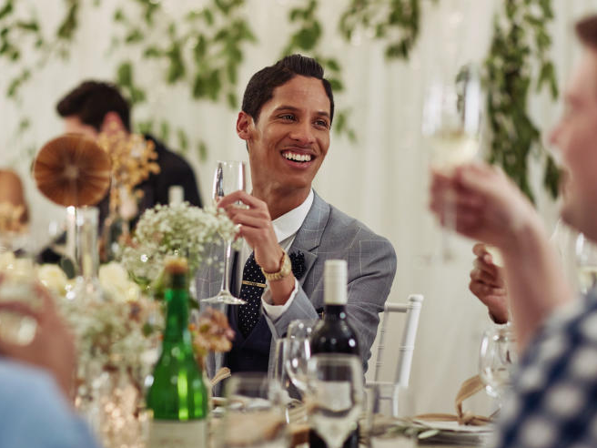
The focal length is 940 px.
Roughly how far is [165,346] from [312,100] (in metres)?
1.48

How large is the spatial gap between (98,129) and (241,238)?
218cm

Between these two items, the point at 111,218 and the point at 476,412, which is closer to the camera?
the point at 111,218

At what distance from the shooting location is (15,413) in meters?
0.91

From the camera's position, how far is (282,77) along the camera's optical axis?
2.90m

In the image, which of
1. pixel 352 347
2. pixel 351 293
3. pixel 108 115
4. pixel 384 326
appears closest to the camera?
pixel 352 347

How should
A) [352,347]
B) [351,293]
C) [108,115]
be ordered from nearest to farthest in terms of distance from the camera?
[352,347]
[351,293]
[108,115]

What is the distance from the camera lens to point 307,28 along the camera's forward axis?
428cm

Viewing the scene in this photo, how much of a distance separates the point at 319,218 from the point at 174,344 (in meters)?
1.33

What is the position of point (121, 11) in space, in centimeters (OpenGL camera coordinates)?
(-86, 103, -461)

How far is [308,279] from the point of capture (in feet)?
8.79

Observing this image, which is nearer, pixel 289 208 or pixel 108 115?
pixel 289 208

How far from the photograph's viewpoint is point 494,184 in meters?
1.31

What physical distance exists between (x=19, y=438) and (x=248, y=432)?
0.38 m

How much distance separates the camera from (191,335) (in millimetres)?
1665

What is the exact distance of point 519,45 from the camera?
4.13 meters

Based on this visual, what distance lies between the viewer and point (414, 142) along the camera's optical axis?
170 inches

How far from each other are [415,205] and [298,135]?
5.23 ft

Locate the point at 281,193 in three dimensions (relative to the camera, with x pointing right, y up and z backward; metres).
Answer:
(-0.05, 0.09, -2.85)

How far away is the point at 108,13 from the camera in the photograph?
475 cm

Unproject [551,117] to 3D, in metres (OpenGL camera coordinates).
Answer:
(1.13, 0.48, -4.20)

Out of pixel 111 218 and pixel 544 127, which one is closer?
pixel 111 218

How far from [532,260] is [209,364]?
1.32 m
